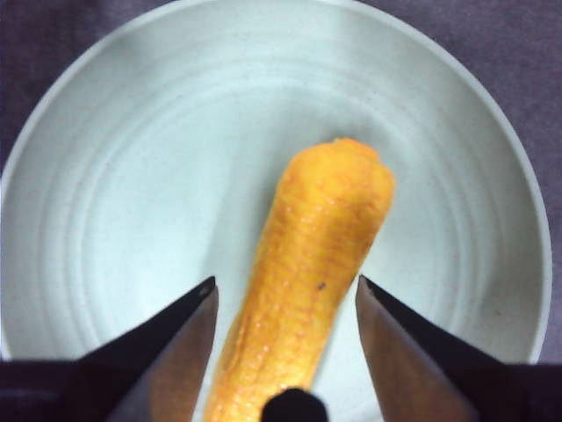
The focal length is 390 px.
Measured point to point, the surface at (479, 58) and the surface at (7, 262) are eight inches apart.
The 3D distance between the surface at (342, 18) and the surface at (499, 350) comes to five inches.
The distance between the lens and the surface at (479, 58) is six inches.
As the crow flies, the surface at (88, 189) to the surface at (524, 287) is seven inches.
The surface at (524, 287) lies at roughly six inches from the camera.
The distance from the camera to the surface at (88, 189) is six inches.
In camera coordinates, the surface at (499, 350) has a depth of six inches.
